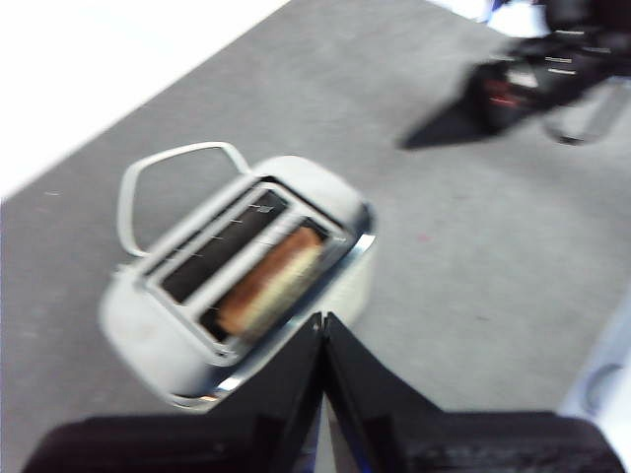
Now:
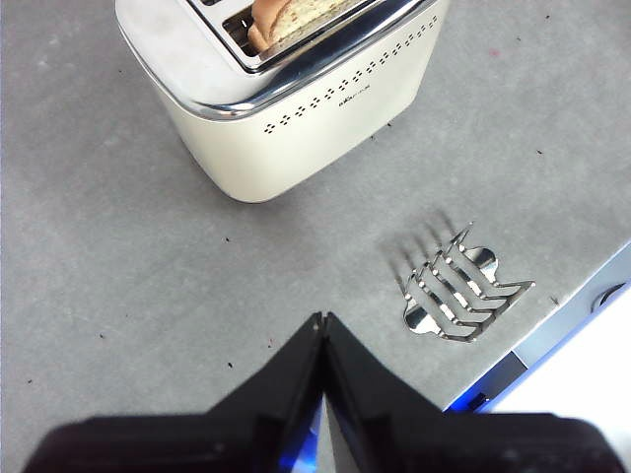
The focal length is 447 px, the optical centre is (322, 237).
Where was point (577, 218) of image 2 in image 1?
[533, 375]
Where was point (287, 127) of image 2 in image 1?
hidden
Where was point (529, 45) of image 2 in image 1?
[448, 225]
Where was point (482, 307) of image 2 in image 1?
out of view
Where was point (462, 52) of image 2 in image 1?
[395, 243]
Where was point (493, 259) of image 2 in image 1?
hidden
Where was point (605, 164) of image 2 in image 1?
[541, 317]
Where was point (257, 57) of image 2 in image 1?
[229, 339]
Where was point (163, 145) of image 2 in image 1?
[149, 390]
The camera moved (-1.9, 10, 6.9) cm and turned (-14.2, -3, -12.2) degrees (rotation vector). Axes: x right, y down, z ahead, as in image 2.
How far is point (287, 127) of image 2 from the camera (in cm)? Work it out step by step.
In image 1: hidden, so can't triangulate
Depth ~ 34.1 cm
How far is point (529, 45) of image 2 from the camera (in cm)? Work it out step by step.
In image 1: (448, 225)
Lens distortion: small
Corrected for the turn = (448, 225) rotated by (14.2, 3, 12.2) degrees = (490, 142)
Disparity in y = 142 - 45 = 97 px
Pixels from centre = 142 - 237 = -95 px
Depth = (focal length * move down - pixels from centre * move ahead) / disparity = (447 * 10 - (-95) * 6.9) / 97 = (4470 - (-655.5)) / 97 = 5125.5 / 97 = 52.8 cm
